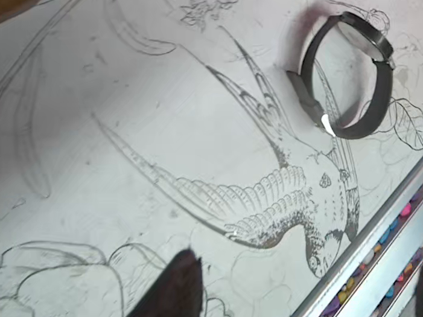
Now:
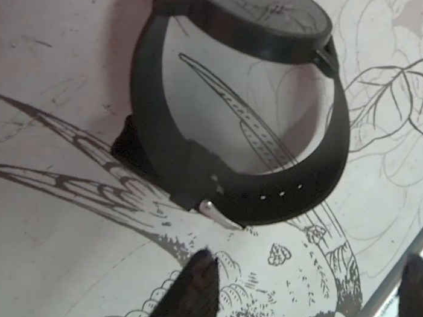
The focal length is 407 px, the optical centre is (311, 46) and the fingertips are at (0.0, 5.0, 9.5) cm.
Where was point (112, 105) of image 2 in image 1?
[278, 65]
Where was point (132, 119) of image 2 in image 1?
[302, 66]
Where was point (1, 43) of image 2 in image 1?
[244, 17]
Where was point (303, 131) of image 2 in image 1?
[351, 113]
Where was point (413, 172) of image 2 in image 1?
[391, 158]
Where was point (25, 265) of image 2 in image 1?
[208, 135]
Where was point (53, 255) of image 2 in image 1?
[223, 135]
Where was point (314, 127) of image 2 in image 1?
[356, 111]
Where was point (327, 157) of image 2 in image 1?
[370, 118]
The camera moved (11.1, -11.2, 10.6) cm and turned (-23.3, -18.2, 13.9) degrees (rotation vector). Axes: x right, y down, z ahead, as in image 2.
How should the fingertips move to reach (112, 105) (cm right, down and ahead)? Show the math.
Match in image 1: (278, 65)
Lens distortion: small
Corrected for the turn = (278, 65) rotated by (23.3, 18.2, -13.9) degrees = (396, -117)
Shift in x = 396 − 112 = 284 px
Pixels from centre = 396 − 311 = 85 px
Depth = (focal length × move right − pixels from centre × move ahead) ÷ shift = (407 × 11.1 − 85 × 10.6) ÷ 284 = (4517.7 − 901) ÷ 284 = 3616.7 ÷ 284 = 12.7 cm
Right of the camera = (x − centre x) × depth ÷ focal length = (112 − 311) × 12.7 ÷ 407 = -6.2 cm
Down from the camera = (y − centre y) × depth ÷ focal length = (105 − 46) × 12.7 ÷ 407 = 1.8 cm
Offset = (right, down, depth) − fingertips = (-6.2, 1.8, 12.7) − (0.0, 5.0, 9.5) = (-6.2, -3.2, 3.2) cm
Between the fingers? no
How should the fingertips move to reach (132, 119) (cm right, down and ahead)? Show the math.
Match in image 1: (302, 66)
Lens distortion: small
Corrected for the turn = (302, 66) rotated by (23.3, 18.2, -13.9) degrees = (423, -124)
Shift in x = 423 − 132 = 291 px
Pixels from centre = 423 − 311 = 112 px
Depth = (focal length × move right − pixels from centre × move ahead) ÷ shift = (407 × 11.1 − 112 × 10.6) ÷ 291 = (4517.7 − 1187.2) ÷ 291 = 3330.5 ÷ 291 = 11.4 cm
Right of the camera = (x − centre x) × depth ÷ focal length = (132 − 311) × 11.4 ÷ 407 = -5.0 cm
Down from the camera = (y − centre y) × depth ÷ focal length = (119 − 46) × 11.4 ÷ 407 = 2.0 cm
Offset = (right, down, depth) − fingertips = (-5.0, 2.0, 11.4) − (0.0, 5.0, 9.5) = (-5.0, -3.0, 1.9) cm
Between the fingers? no
